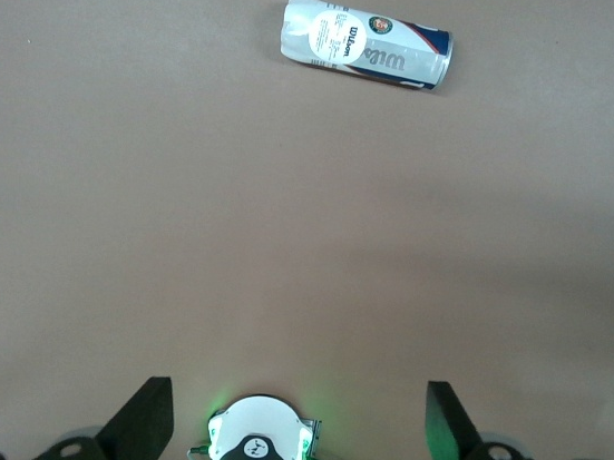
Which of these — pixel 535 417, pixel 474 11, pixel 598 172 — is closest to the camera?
pixel 474 11

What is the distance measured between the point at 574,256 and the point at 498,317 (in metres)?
0.156

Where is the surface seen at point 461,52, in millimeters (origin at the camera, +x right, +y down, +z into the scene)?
(216, -247, 596)

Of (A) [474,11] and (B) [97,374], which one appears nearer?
(A) [474,11]

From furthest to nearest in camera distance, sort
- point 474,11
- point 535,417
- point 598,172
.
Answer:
point 535,417 → point 598,172 → point 474,11

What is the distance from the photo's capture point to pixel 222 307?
720mm

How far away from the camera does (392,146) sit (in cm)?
63.6

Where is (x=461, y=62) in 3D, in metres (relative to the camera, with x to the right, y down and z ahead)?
(0.218, -0.234, 0.600)

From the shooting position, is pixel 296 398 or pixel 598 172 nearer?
pixel 598 172

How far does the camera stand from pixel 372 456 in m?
0.802

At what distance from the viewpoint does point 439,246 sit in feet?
2.223

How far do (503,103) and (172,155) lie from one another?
0.489 meters

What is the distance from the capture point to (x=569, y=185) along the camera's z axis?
64.2 centimetres

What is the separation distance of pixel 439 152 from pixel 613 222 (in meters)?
0.306

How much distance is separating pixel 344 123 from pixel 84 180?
40.1cm

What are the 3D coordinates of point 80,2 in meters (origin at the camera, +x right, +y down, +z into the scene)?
(-0.302, -0.304, 0.597)

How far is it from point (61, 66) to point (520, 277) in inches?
29.92

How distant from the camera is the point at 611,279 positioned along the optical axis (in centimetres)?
68.3

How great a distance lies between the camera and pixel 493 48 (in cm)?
59.3

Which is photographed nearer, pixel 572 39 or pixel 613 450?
pixel 572 39

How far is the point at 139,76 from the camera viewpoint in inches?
24.46

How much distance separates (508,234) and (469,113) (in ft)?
0.662

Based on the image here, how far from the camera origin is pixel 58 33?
1.997ft
